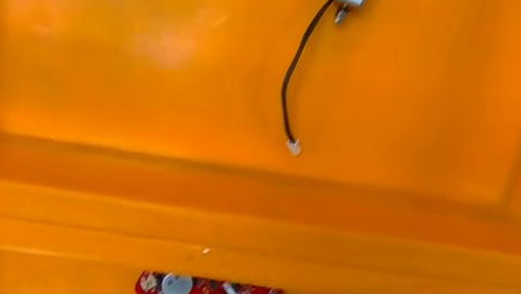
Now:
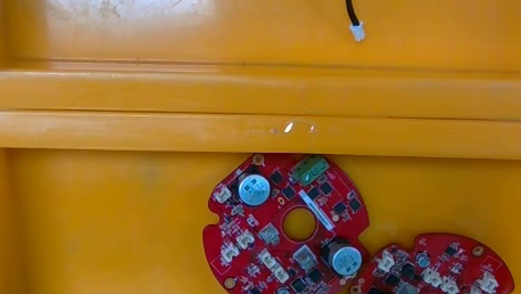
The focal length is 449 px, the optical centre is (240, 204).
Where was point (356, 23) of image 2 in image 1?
[293, 140]
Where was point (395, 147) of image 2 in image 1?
[299, 284]
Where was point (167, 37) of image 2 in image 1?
[111, 127]
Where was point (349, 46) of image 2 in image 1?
[285, 157]
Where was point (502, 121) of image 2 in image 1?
[399, 273]
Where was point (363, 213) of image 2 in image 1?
out of view
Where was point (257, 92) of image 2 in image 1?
[175, 222]
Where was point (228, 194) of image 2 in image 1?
[153, 282]
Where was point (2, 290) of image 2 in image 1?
out of view
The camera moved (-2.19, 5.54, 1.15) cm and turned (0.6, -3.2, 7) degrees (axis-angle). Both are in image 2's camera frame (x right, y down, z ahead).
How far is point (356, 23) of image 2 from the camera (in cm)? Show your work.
In image 1: (293, 140)
Lens distortion: small
Without the rotation = (293, 140) rotated by (-0.6, 3.2, -7) degrees = (310, 137)
Shift in y = 137 - 23 = 114 px
Pixels from centre = 137 - 204 = -67 px
Depth = (focal length × move down - pixels from centre × move ahead) / shift = (449 × 5.54 - (-67) × 1.15) / 114 = (2487.46 - (-77.05)) / 114 = 2564.51 / 114 = 22.5 cm
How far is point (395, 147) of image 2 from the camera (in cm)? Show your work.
In image 1: (299, 284)
Lens distortion: small
Without the rotation = (299, 284) rotated by (-0.6, 3.2, -7) degrees = (335, 280)
Shift in y = 280 - 147 = 133 px
Pixels from centre = 280 - 204 = 76 px
Depth = (focal length × move down - pixels from centre × move ahead) / shift = (449 × 5.54 - 76 × 1.15) / 133 = (2487.46 - 87.4) / 133 = 2400.06 / 133 = 18.0 cm
